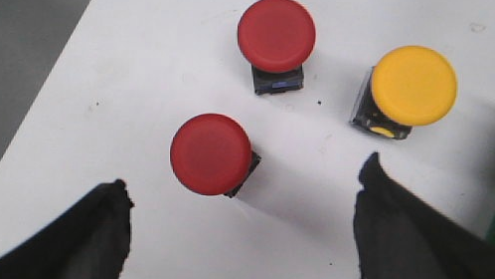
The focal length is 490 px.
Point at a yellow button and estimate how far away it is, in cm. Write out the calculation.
Position in the image: (413, 81)
Edges: (371, 85), (456, 85)
Apparent size = 456 - 371 = 85 px
Real size ≈ 3.8 cm
Depth = focal length * real size / apparent size = 490 * 3.8 / 85 = 21.9 cm
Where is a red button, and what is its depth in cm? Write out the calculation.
Position in the image: (211, 150)
Edges: (170, 154), (250, 154)
Apparent size = 250 - 170 = 80 px
Real size ≈ 3.8 cm
Depth = focal length * real size / apparent size = 490 * 3.8 / 80 = 23.3 cm
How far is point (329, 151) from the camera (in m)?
0.297
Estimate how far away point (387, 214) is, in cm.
10.5
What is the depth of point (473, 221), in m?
0.283
